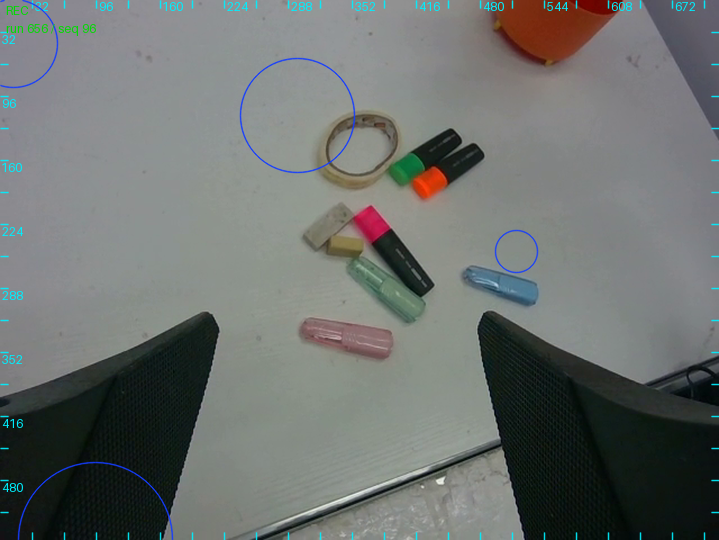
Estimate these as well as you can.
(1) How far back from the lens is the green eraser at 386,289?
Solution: Somewhere near 423 millimeters.
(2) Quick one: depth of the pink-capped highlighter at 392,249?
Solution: Depth: 435 millimeters.
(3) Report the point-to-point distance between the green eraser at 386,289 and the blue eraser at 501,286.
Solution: I'd say 129 millimeters.
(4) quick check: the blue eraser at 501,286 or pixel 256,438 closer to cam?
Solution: Pixel 256,438 is closer.
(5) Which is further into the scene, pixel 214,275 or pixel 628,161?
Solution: My answer is pixel 628,161.
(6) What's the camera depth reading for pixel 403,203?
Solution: Roughly 474 millimeters from the viewpoint.
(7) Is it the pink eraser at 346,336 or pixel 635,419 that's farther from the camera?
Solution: The pink eraser at 346,336, it's more distant.
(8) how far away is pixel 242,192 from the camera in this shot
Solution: Looks like 426 millimeters.
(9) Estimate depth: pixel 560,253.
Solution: 513 millimeters from the camera.
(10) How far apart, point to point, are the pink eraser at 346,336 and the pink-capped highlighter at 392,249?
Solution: Roughly 99 millimeters in a straight line.
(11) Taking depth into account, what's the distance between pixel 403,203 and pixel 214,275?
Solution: roughly 207 millimeters
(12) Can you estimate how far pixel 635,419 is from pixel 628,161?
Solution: That's roughly 647 millimeters.
